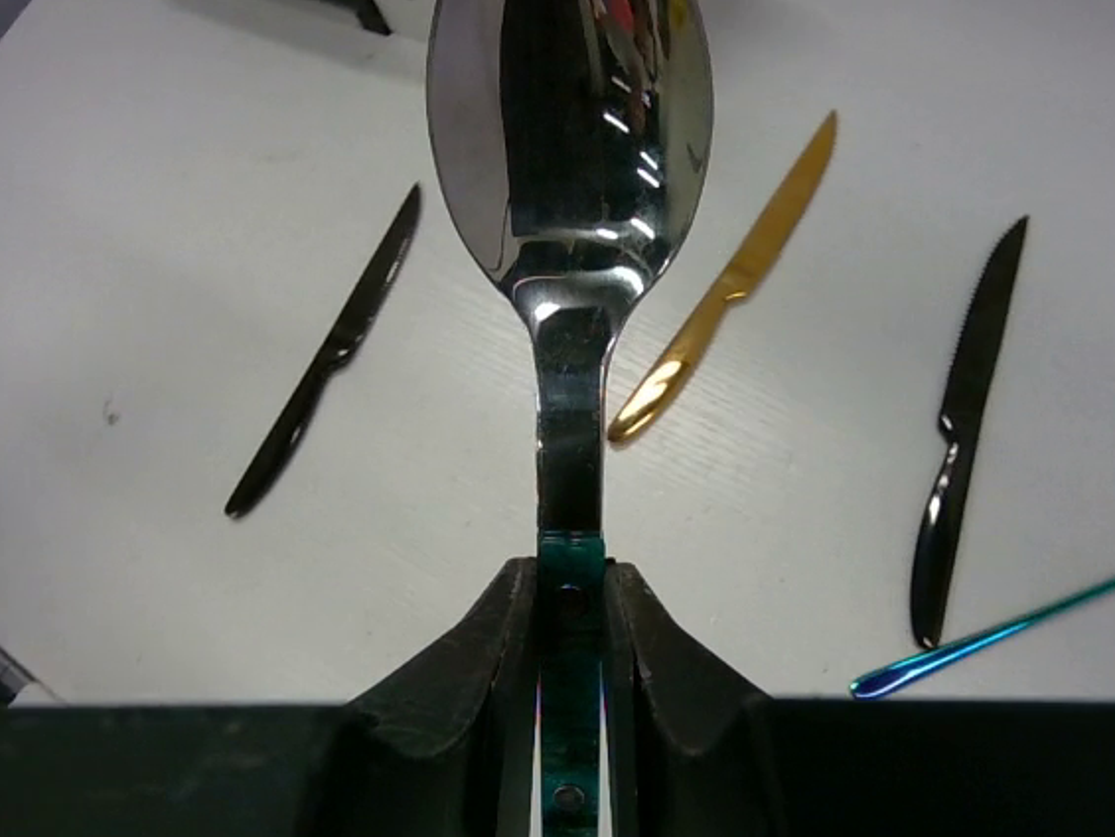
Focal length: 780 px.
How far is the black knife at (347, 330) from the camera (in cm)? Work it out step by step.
Real size ≈ 19.9 cm
Opposite edges: (239, 515), (420, 209)
Apparent size = √((420 - 239)² + (515 - 209)²) = 356 px
Depth = focal length · real size / apparent size = 780 · 19.9 / 356 = 43.6 cm
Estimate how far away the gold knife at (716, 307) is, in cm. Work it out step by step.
Real size ≈ 19.6 cm
Opposite edges: (622, 442), (834, 142)
Apparent size = √((834 - 622)² + (442 - 142)²) = 367 px
Depth = focal length · real size / apparent size = 780 · 19.6 / 367 = 41.7 cm
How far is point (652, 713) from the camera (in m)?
0.075
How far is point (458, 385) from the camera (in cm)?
41.5
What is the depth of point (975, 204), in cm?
38.4
